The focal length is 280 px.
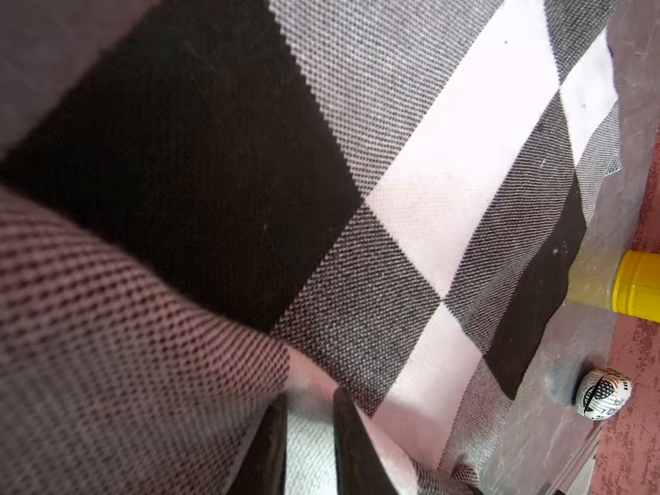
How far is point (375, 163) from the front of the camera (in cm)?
10.9

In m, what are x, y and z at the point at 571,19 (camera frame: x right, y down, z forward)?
(0.145, -0.129, 0.176)

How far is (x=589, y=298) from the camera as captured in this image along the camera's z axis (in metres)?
0.370

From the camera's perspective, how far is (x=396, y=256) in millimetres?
125

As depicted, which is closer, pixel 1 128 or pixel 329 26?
pixel 1 128

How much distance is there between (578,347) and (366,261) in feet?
1.364

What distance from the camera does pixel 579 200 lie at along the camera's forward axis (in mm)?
257

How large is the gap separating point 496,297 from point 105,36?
0.217m

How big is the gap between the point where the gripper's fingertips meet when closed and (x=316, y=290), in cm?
3.6

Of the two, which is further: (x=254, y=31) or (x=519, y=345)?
(x=519, y=345)

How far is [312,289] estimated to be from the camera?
0.342ft

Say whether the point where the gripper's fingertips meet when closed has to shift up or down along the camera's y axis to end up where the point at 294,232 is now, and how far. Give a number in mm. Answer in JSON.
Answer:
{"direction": "up", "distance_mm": 55}

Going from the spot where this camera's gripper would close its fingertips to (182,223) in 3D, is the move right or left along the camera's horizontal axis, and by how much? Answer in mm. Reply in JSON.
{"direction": "left", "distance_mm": 35}

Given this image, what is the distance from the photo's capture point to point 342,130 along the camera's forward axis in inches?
3.82

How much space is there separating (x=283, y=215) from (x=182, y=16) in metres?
0.055

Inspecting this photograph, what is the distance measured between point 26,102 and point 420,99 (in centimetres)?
12.3

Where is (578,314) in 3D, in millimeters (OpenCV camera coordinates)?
(300, 76, 358)

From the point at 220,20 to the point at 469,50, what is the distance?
11.1 cm

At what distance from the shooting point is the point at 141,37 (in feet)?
0.213

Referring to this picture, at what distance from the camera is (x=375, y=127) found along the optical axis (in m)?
0.105

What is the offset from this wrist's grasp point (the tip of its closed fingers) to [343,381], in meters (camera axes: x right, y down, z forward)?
(0.012, 0.004, 0.025)

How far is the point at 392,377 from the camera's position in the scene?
0.139 meters

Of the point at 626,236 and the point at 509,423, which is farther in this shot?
the point at 626,236

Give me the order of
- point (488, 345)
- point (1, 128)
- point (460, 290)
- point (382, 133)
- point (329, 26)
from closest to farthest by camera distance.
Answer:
point (1, 128), point (329, 26), point (382, 133), point (460, 290), point (488, 345)

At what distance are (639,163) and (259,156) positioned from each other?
21.85 inches

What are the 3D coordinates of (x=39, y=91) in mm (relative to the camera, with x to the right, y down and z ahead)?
(-68, -34, 59)

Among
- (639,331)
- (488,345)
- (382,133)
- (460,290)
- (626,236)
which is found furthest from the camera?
(639,331)
